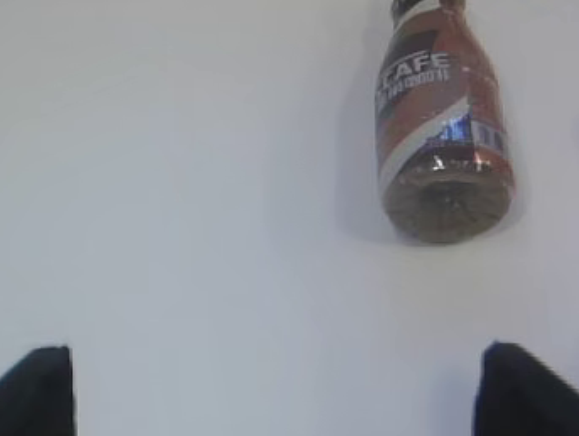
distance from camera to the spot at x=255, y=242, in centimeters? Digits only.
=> 40.0
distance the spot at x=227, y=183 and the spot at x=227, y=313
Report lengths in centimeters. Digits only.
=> 7.4
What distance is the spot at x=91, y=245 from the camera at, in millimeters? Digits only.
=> 408
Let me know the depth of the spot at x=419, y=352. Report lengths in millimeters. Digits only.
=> 360
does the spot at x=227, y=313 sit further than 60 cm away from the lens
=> No.
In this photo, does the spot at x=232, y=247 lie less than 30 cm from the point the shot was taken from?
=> No.
